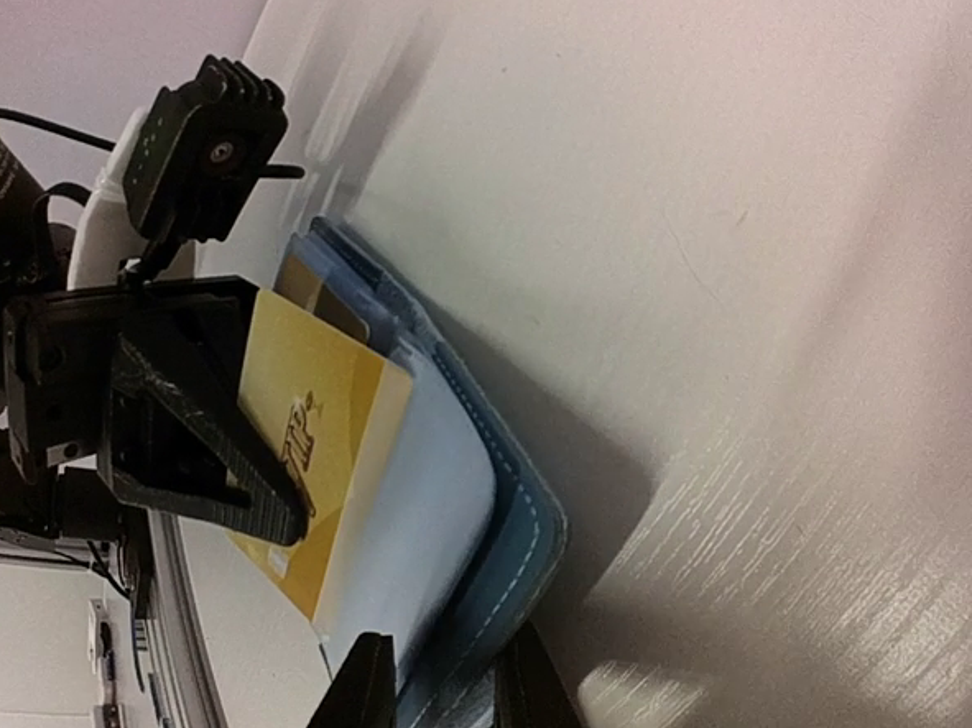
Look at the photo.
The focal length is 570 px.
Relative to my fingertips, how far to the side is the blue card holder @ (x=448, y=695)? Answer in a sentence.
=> Lining my fingers up with the blue card holder takes a sideways move of 0.3 cm right.
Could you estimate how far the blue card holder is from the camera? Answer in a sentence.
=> The blue card holder sits 9.5 cm from the camera.
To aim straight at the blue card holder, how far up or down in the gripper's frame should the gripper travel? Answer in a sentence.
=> To line the gripper up with the blue card holder in its own frame, it must move 1.0 cm down.
